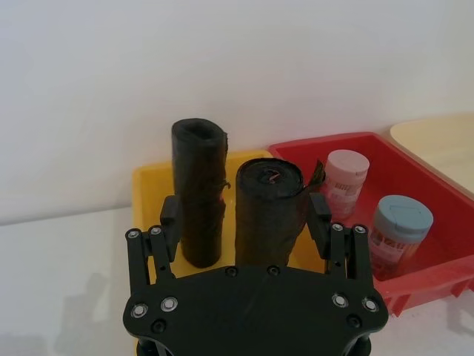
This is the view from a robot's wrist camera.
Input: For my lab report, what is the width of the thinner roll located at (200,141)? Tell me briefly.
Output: Around 43 mm, I'd say.
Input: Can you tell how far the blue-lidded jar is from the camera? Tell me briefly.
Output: 289 mm from the camera.
